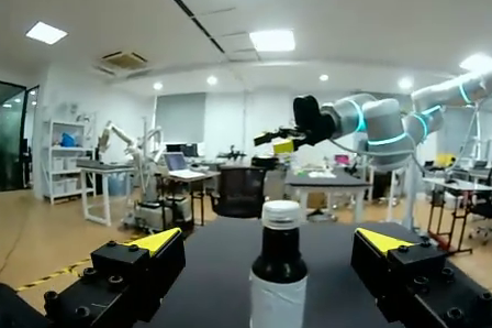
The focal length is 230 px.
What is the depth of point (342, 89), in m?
3.904
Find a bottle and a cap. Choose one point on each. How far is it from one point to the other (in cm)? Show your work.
Bottle: at (279, 270), depth ≈ 19.9 cm
Cap: at (281, 212), depth ≈ 21.7 cm
Offset in the image plane ≈ 5.4 cm
Depth offset = 21.7 - 19.9 = 1.8 cm
Distance = sqrt(offset in the image plane^2 + depth offset^2) = sqrt(5.4^2 + 1.8^2) = 5.7 cm
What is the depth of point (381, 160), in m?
0.503
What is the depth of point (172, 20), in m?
2.003
